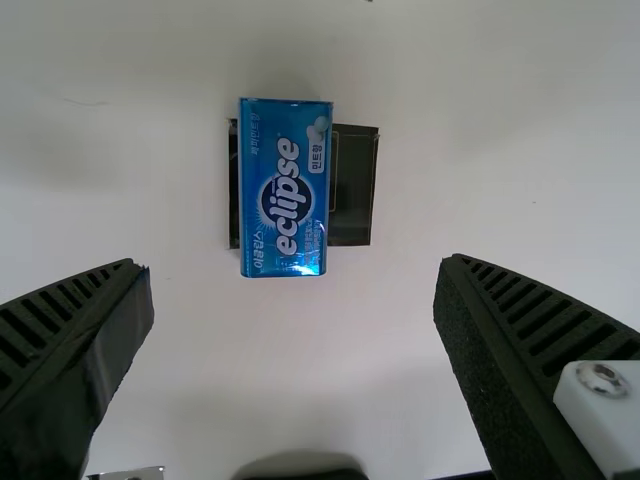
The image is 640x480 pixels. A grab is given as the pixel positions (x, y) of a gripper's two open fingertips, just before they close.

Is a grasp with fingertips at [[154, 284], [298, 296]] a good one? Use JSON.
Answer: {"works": false, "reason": "misses"}

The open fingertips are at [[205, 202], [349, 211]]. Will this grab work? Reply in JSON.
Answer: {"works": true}

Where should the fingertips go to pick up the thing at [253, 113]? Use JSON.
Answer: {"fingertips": [[213, 187], [343, 188]]}

